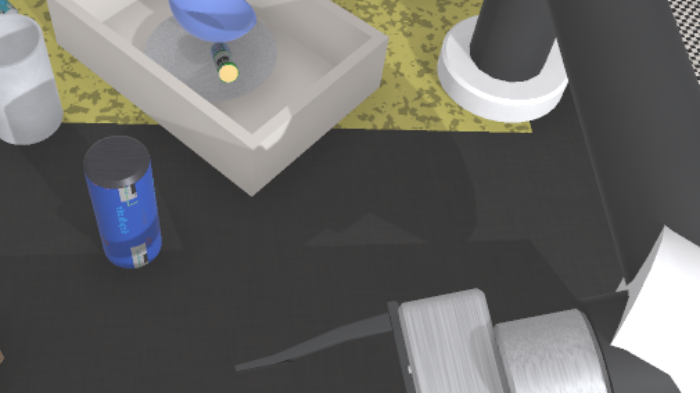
<question>Please report the distance between the lens and the mug seen at x=15, y=86.</question>
<answer>0.73 m</answer>
<question>What distance separates the spot at x=463, y=11 from the mug seen at x=15, y=86?</question>
<answer>0.52 m</answer>
<question>Which one is more distant from the lens: the spot at x=325, y=108 or the spot at x=643, y=368?</question>
<answer>the spot at x=325, y=108</answer>
<question>Tell me how far into the scene the spot at x=32, y=244 sits, measured from the camera.</question>
<answer>0.74 m</answer>
<question>Need to know how much deeper the spot at x=230, y=43 is than the spot at x=272, y=241.</question>
<answer>0.13 m</answer>
